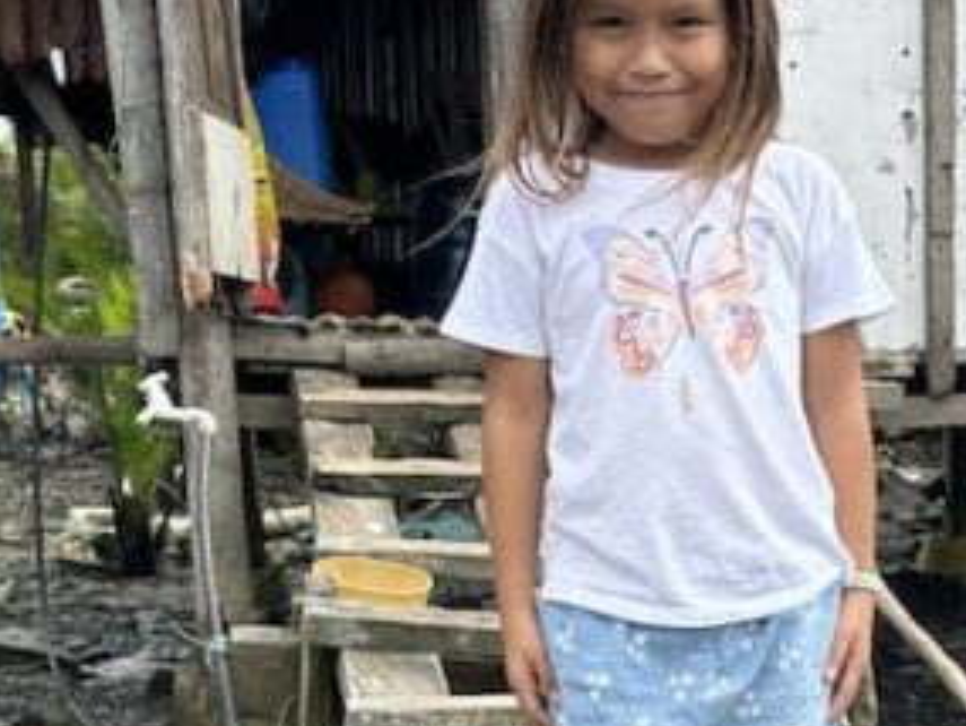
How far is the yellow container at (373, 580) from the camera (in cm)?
442.2
